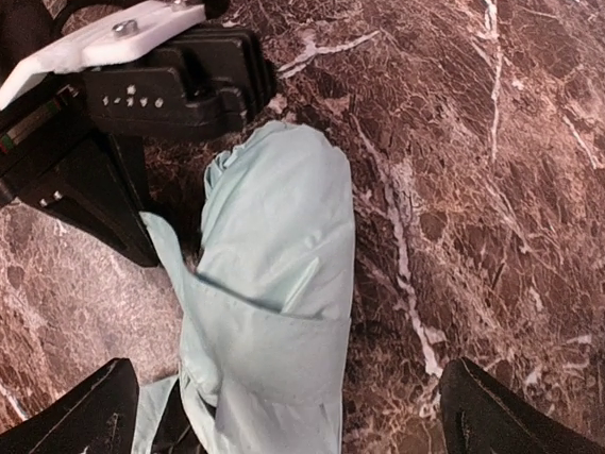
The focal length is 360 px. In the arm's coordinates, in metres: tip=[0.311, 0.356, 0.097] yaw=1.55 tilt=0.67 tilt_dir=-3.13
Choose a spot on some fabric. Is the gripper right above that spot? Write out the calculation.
Fabric: pixel (278, 252)
Spot straight below the gripper: (291, 365)
Gap right in the image ≈ -0.005 m
Gap up in the image ≈ 0.040 m
Image right, in the arm's axes = (cos(yaw), sin(yaw)) = (cos(1.55), sin(1.55)) = (0.021, 1.000)
Image up, in the arm's axes = (-sin(yaw), cos(yaw)) = (-1.000, 0.021)
Move = gap right × image right + gap up × image up = -0.005 × (0.021, 1.000) + 0.040 × (-1.000, 0.021) = (-0.040, -0.004) m
Target = tip + move = (0.311, 0.356) + (-0.040, -0.004) = (0.271, 0.352) m
Length of the move = √((-0.040)² + (-0.004)²) = 0.040 m
Lined up (within 0.02 m)? 0.040 ≥ 0.02, so no
